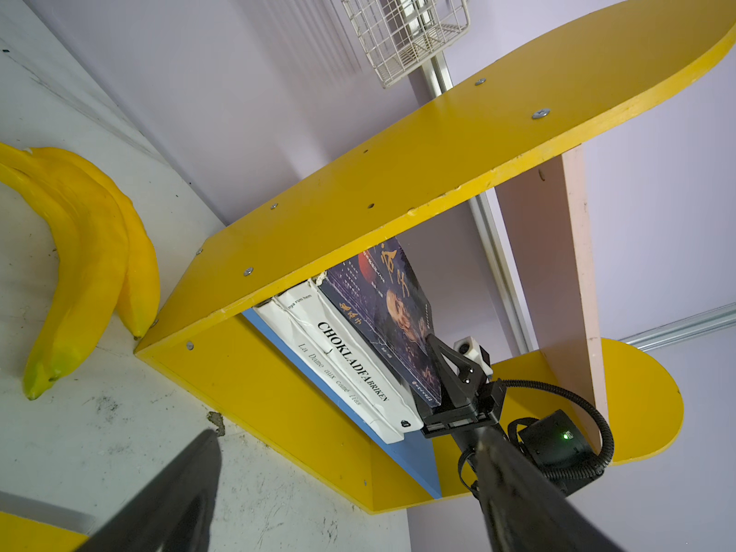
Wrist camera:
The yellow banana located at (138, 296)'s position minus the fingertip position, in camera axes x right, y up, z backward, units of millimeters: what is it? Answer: (-195, 30, -186)
